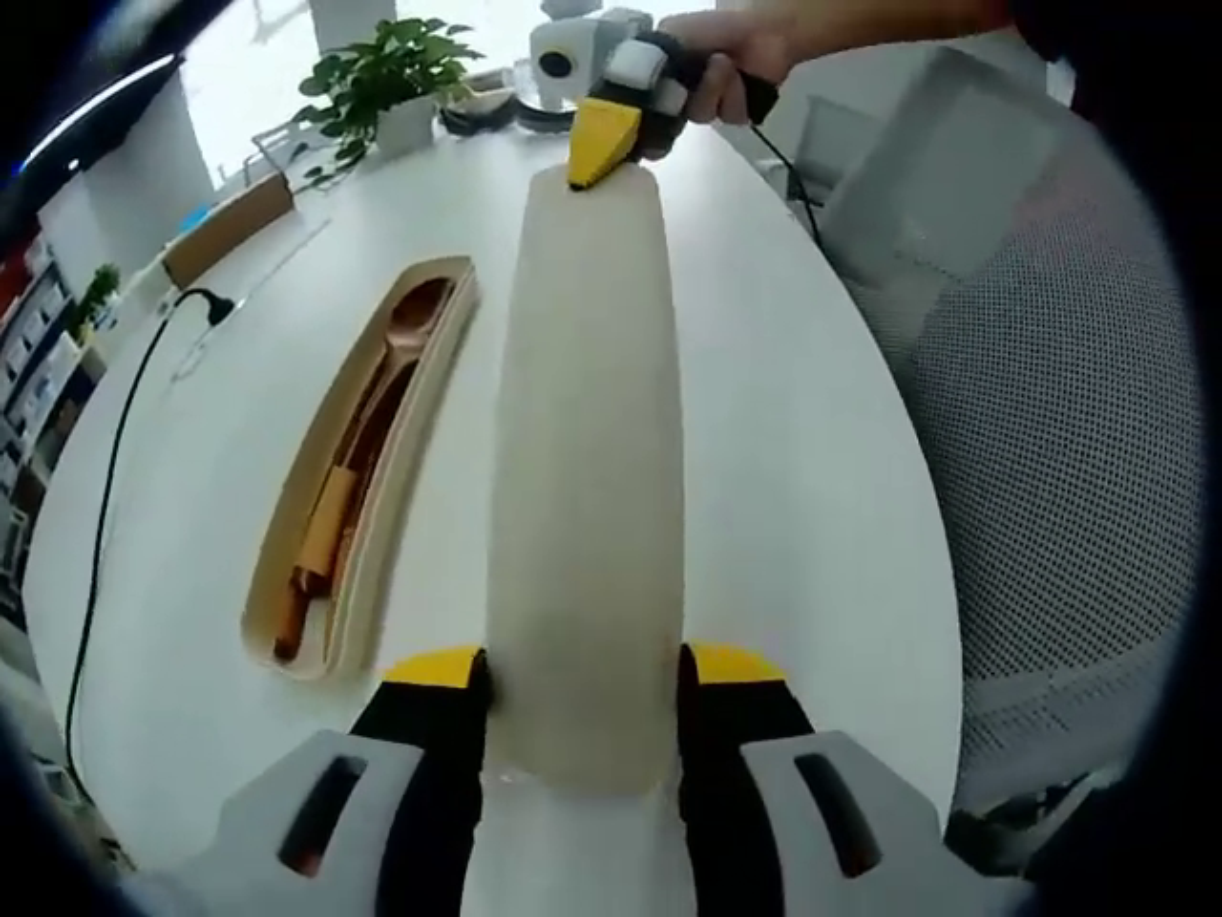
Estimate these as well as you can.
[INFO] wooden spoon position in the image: (413, 327)
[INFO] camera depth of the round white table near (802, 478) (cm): 15.8
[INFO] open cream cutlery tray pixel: (361, 478)
